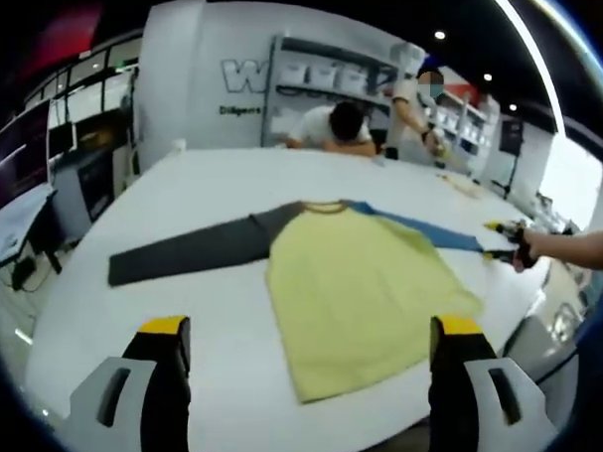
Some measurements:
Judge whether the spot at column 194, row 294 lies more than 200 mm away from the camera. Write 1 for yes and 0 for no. 0
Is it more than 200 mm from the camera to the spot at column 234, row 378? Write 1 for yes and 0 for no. 0
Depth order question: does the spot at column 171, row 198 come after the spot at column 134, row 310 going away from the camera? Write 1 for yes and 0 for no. 1
